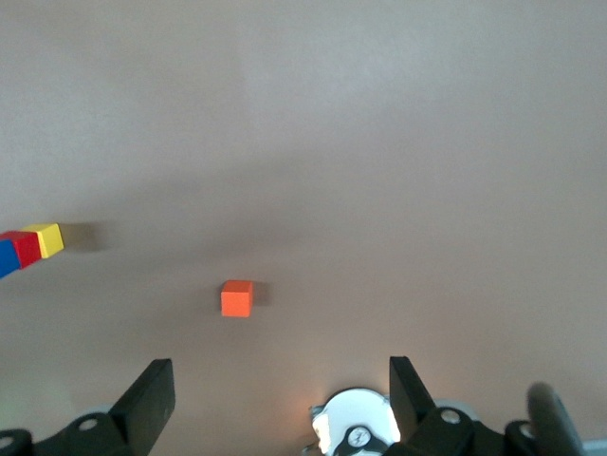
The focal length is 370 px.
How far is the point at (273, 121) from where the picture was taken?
approx. 61.2 cm
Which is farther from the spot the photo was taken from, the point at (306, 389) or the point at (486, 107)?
the point at (306, 389)
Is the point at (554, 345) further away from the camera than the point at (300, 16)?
yes
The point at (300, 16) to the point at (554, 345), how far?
approx. 78.9 cm
